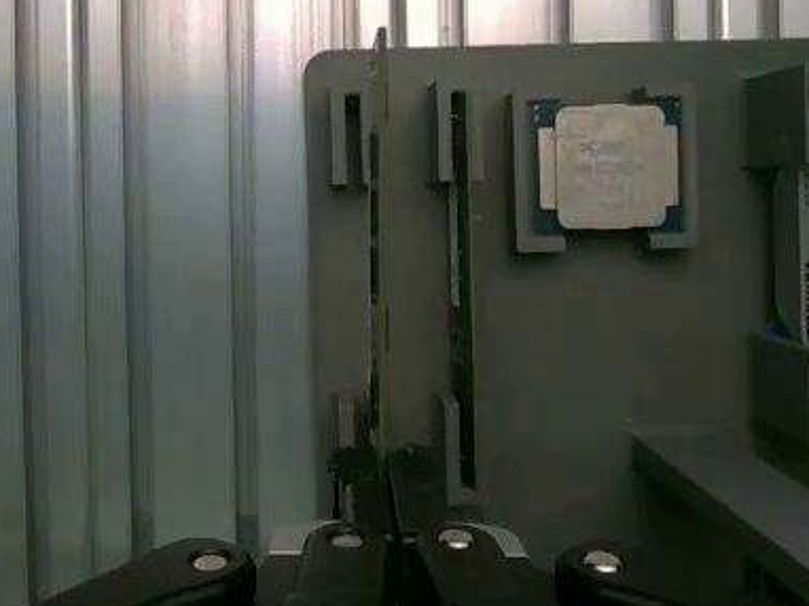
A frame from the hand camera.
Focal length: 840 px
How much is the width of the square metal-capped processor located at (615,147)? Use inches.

around 1.7 in

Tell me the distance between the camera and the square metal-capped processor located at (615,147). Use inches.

around 11.4 in

